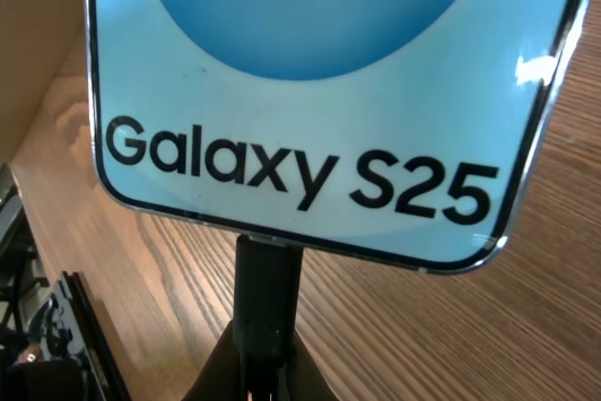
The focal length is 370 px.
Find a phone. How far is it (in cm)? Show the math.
Position in the image: (324, 124)
Edges: (93, 136), (540, 136)
Apparent span = 540 - 93 = 447 px
Physical span ~ 6.9 cm
Depth = focal length * physical span / apparent span = 370 * 6.9 / 447 = 5.7 cm
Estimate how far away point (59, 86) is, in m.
0.64
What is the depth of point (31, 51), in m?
0.63
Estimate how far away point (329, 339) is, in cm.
23.7
